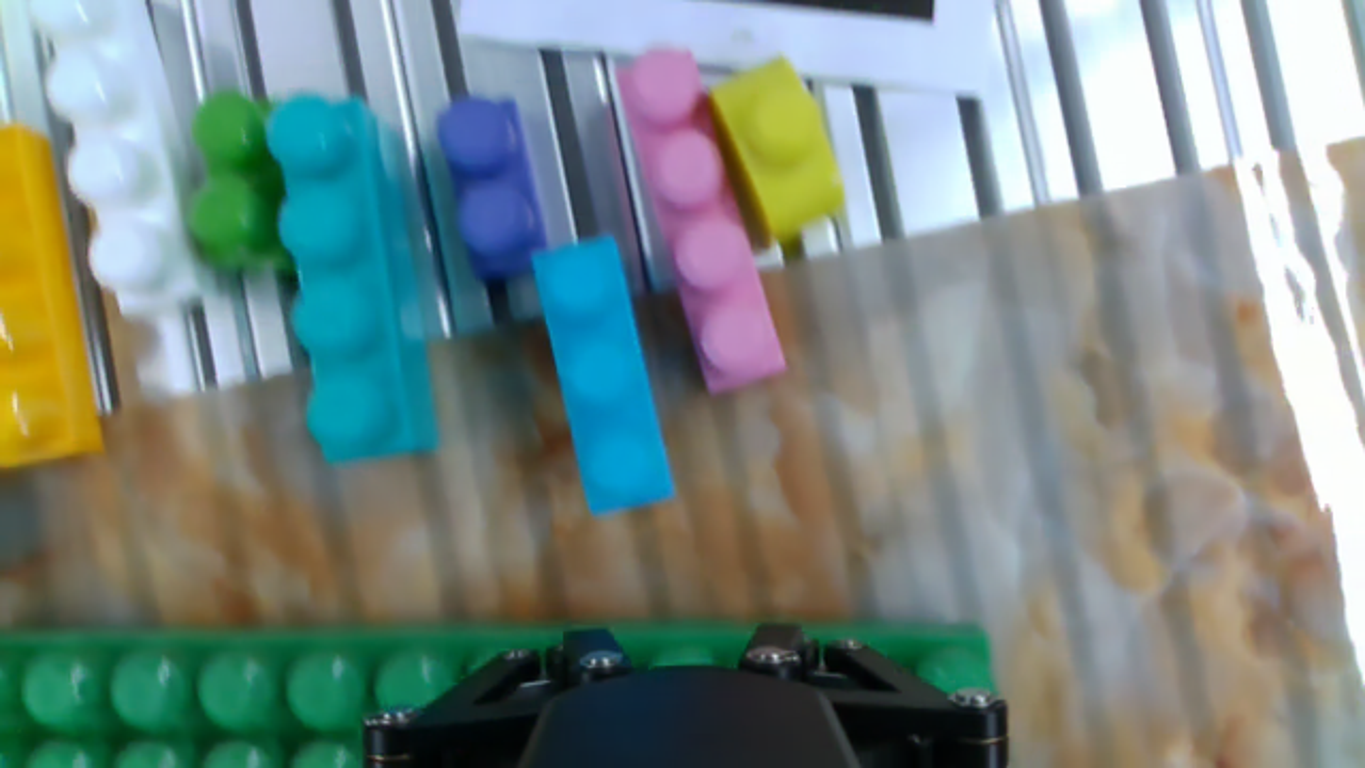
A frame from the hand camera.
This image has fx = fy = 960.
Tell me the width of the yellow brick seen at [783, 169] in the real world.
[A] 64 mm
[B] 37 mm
B
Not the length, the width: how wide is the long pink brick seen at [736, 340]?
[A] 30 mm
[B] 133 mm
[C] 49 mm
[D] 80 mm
A
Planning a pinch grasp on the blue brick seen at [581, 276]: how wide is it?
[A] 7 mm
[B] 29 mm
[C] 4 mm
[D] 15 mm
B
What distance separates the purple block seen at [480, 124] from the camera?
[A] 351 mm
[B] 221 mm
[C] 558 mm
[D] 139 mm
A
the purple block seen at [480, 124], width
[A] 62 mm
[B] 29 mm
B
